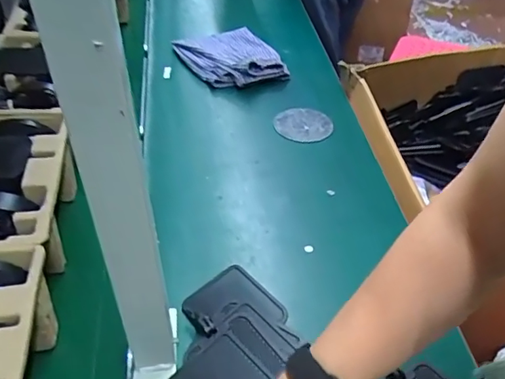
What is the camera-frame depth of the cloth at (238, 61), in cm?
97.6
